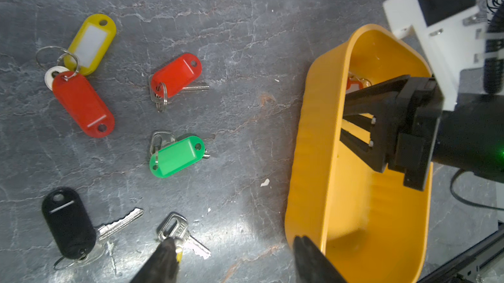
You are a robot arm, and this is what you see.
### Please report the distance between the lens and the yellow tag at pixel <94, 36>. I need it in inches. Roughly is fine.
Roughly 6 in.

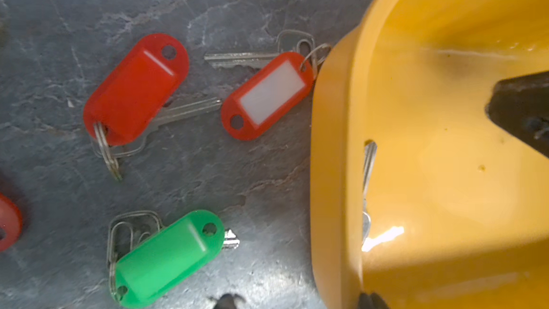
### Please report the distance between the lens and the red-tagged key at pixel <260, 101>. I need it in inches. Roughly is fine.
Roughly 6 in.

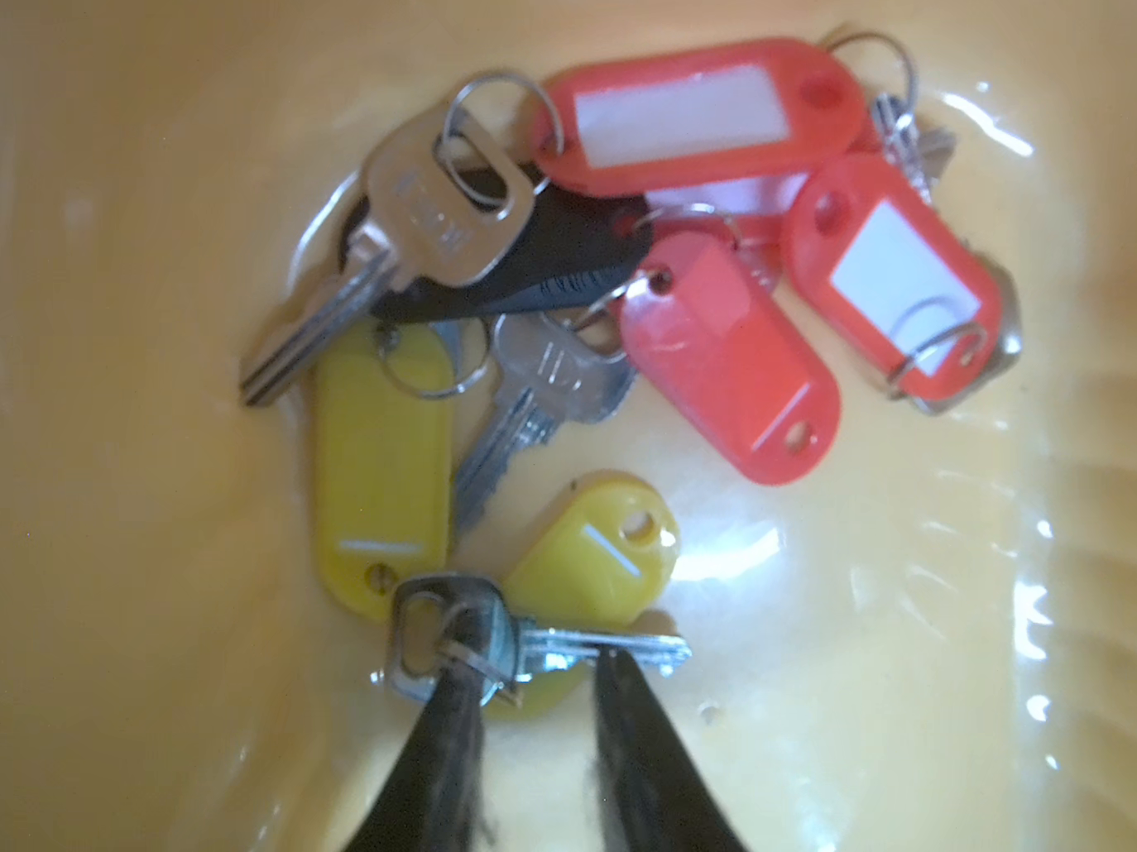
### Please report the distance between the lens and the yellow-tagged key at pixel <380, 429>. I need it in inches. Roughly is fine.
Roughly 4 in.

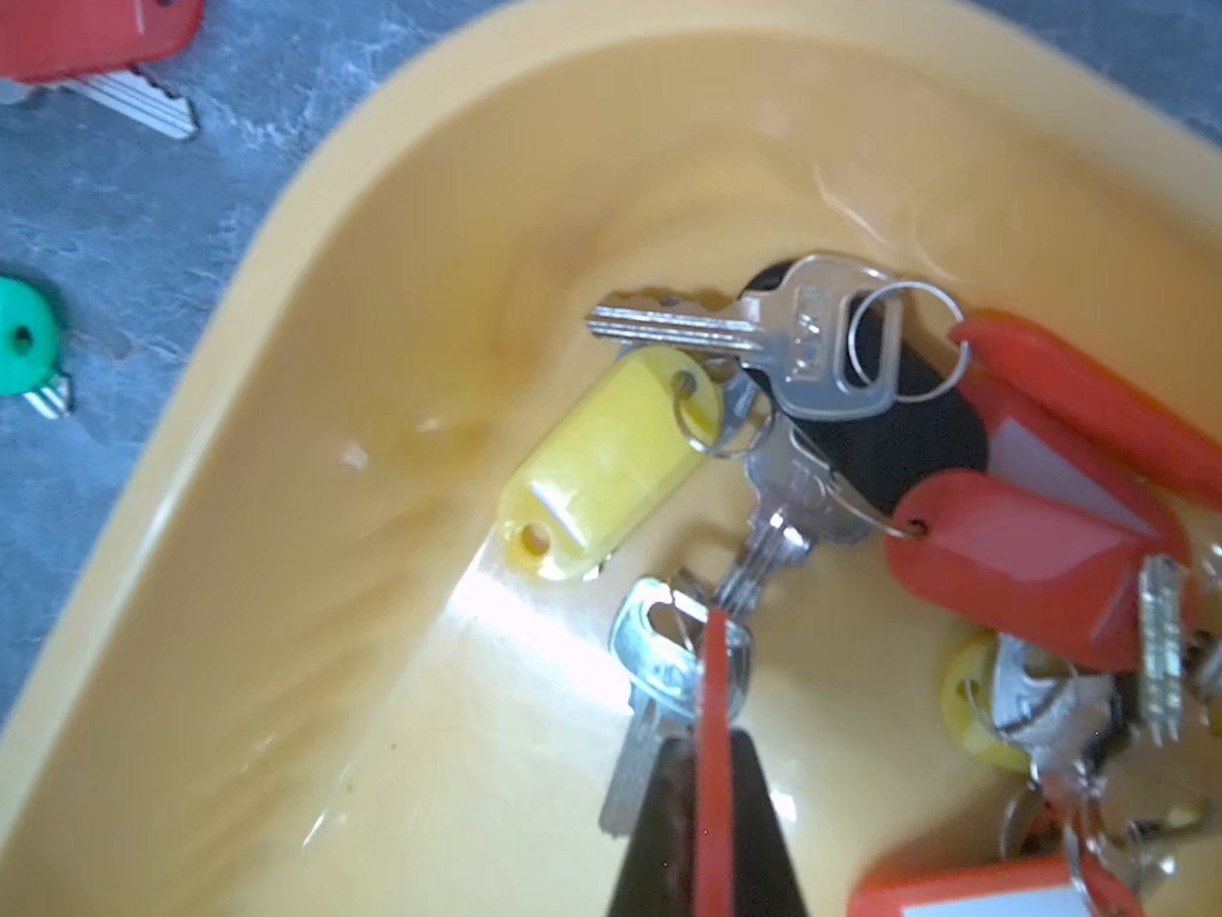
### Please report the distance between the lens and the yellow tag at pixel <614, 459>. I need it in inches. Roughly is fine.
Roughly 5 in.

